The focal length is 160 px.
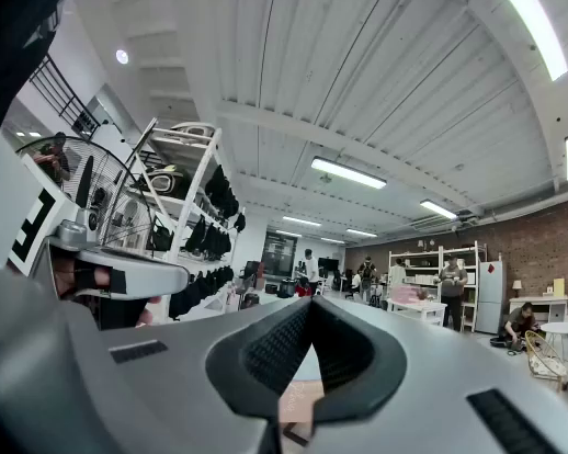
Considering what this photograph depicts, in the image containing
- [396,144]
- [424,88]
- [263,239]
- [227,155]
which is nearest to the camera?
[424,88]

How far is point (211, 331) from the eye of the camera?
65 mm

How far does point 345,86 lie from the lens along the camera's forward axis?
3.746 feet

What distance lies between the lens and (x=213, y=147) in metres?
1.01

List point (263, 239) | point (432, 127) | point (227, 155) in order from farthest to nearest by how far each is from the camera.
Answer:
point (263, 239) → point (227, 155) → point (432, 127)

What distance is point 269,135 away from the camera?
7.035 feet

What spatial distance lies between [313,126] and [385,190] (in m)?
1.83

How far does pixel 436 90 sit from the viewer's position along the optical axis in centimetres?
77.4

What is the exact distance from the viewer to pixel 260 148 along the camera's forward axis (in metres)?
2.46

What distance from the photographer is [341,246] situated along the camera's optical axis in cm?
465.2

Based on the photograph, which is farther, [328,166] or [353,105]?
[328,166]

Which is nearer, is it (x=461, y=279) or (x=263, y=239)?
(x=461, y=279)

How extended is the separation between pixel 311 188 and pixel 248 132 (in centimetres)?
167.4

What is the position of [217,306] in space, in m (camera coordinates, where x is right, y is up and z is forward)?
(-1.068, -1.244, 2.471)

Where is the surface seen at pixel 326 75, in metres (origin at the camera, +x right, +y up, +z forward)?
(0.320, 1.355, 1.097)

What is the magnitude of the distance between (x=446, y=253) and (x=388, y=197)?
1975 millimetres

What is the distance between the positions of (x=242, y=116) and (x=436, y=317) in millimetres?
3527

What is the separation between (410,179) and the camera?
5.941ft

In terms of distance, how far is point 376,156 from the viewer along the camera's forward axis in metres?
1.77

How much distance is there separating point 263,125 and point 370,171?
1.67 metres

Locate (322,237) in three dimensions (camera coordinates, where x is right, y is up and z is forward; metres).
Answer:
(1.091, -0.303, 4.561)

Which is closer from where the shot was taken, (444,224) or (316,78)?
(316,78)

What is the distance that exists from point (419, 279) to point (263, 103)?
459.9 centimetres
